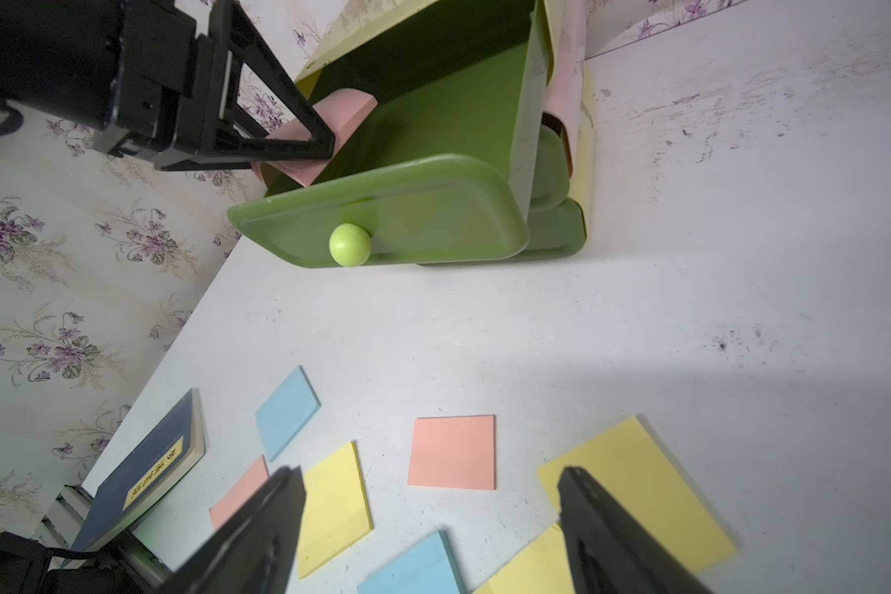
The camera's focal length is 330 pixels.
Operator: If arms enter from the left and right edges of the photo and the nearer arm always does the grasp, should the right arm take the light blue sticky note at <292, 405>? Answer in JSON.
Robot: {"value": "no"}
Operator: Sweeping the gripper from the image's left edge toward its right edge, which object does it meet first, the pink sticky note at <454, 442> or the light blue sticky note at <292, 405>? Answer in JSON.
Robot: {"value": "the light blue sticky note"}
